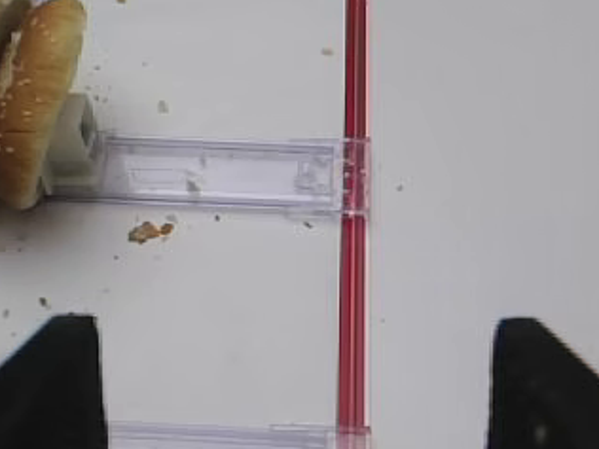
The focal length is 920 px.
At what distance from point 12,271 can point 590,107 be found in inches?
10.58

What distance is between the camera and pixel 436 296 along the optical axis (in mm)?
380

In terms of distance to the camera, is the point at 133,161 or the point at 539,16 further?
the point at 539,16

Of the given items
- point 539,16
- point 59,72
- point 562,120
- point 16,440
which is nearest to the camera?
point 16,440

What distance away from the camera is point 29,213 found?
39.8 cm

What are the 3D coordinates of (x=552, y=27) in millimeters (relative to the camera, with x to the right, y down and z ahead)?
(127, -99, 458)

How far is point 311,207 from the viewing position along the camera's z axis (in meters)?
0.401

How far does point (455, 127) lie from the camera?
0.425 metres

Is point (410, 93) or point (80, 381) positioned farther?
point (410, 93)

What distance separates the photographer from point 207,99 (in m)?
0.432

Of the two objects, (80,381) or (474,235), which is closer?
(80,381)

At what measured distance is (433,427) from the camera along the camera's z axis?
13.86 inches

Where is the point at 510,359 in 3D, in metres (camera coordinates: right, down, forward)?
(0.023, 0.015, 0.105)

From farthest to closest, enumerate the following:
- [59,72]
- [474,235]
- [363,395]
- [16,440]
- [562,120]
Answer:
[562,120], [474,235], [363,395], [59,72], [16,440]

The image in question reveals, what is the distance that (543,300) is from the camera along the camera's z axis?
1.245ft

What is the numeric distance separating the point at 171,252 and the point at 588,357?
0.562ft

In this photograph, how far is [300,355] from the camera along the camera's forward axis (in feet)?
1.199

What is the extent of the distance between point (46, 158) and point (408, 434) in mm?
179

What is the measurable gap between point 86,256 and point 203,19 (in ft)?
0.467

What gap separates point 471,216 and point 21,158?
0.187 metres

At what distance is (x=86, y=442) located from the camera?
9.1 centimetres

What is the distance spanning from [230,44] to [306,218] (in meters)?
0.107

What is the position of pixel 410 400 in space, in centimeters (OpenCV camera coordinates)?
(4.2, 6.6, 35.7)
